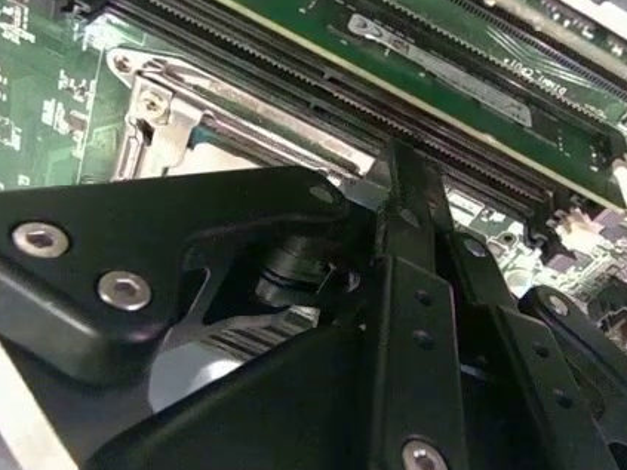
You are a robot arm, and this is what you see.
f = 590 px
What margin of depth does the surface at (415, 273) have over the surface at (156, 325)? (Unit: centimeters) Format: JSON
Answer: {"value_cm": 2.6}
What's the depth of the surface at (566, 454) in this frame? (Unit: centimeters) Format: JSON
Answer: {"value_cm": 7.3}
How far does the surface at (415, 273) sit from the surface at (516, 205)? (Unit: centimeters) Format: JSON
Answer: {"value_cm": 8.0}
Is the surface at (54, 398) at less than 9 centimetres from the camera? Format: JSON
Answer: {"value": true}
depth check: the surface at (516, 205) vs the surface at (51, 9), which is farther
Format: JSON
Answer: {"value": "surface at (516, 205)"}
